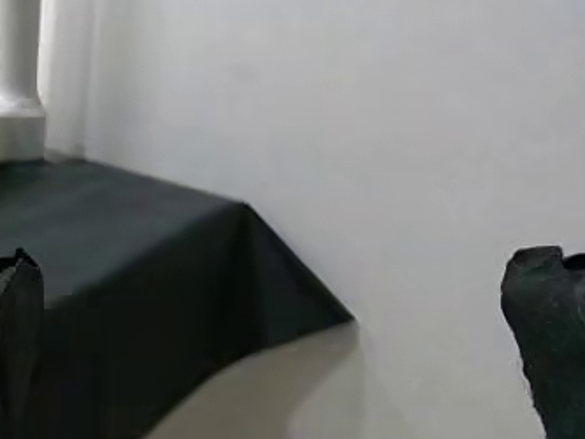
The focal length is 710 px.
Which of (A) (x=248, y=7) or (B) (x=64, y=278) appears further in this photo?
(A) (x=248, y=7)

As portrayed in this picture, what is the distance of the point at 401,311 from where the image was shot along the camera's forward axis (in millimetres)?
474

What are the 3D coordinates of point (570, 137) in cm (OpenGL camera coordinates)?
(15.6, 4.7, -42.3)

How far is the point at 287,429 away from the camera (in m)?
0.520

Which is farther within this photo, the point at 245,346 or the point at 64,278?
the point at 245,346

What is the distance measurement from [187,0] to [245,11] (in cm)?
4.3

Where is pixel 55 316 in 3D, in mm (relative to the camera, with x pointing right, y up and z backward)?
(-98, -40, -286)

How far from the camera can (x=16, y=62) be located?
468 millimetres

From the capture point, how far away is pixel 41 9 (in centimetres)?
47.1

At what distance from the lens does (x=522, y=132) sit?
43.0 cm

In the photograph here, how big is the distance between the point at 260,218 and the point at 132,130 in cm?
11.6

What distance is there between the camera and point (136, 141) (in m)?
0.508

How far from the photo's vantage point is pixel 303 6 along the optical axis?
0.452 meters

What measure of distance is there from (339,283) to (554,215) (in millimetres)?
138

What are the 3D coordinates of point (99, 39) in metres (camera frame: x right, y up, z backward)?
(-0.140, 0.131, -0.501)

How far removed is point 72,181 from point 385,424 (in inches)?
10.49

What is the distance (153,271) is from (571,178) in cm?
24.5

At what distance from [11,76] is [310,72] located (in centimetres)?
20.4

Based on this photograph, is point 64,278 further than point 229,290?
No

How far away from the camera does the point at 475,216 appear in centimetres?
44.7

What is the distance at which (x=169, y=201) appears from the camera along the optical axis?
1.495ft
